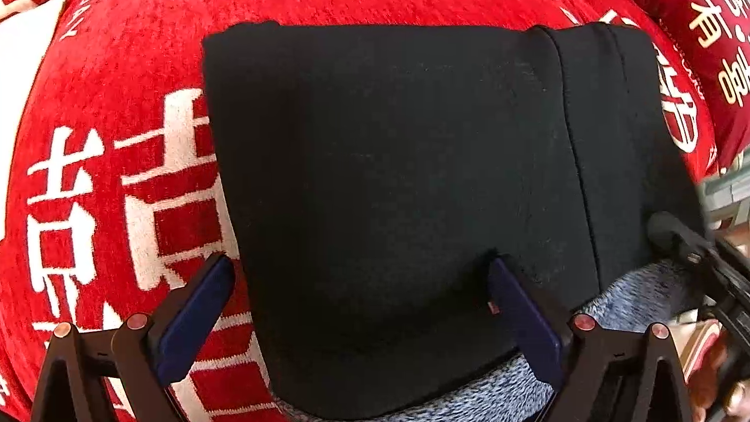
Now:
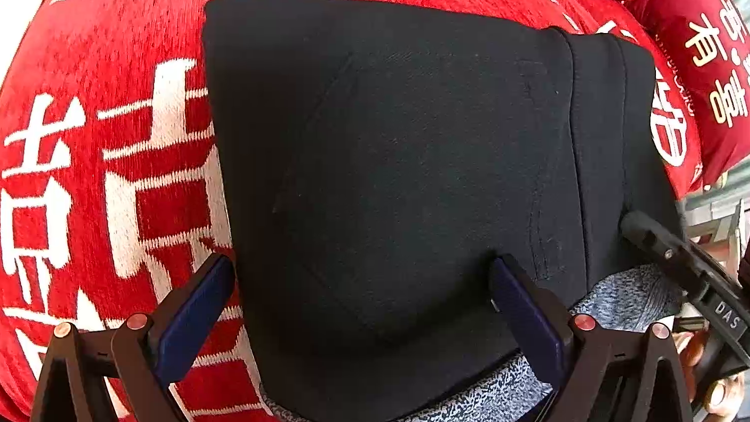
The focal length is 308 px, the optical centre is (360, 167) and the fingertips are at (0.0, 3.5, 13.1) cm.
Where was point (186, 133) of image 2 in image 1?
[196, 157]
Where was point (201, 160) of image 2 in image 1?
[211, 181]
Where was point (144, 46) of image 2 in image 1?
[153, 78]
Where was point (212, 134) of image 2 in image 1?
[216, 158]
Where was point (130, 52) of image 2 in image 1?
[140, 85]
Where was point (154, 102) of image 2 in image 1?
[166, 131]
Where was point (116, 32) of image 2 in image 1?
[126, 66]
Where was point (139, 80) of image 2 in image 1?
[151, 111]
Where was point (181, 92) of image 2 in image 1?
[190, 120]
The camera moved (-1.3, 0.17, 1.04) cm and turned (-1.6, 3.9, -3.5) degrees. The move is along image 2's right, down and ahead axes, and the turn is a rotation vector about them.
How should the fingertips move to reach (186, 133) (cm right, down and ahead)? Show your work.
Match in image 1: (196, 157)
Lens distortion: too large to triangulate
Depth ≈ 13.8 cm
Right of the camera ≈ -8.8 cm
Down from the camera ≈ -1.7 cm
From the fingertips = (right, down, depth) − fingertips = (-8.8, -1.7, 13.8) − (0.0, 3.5, 13.1) = (-8.8, -5.2, 0.7) cm
Between the fingers? no
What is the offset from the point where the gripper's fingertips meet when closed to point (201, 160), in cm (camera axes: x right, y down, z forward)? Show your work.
Match in image 1: (211, 181)
Lens distortion: large, but it mostly cancels out here
Corrected for the turn = (211, 181) rotated by (1.6, -3.9, 3.5) degrees = (184, 163)
Disparity in x = 184 − 201 = -17 px
Pixels from centre = 184 − 360 = -176 px
Depth = (focal length × move right − pixels from centre × move ahead) / disparity = (308 × (-1.3) − (-176) × 1.04) / (-17) = (-400.4 − (-183.04)) / (-17) = -217.36 / (-17) = 12.8 cm
Right of the camera ≈ -7.3 cm
Down from the camera ≈ -0.3 cm
From the fingertips = (right, down, depth) − fingertips = (-7.3, -0.3, 12.8) − (0.0, 3.5, 13.1) = (-7.3, -3.8, -0.3) cm
Between the fingers? no
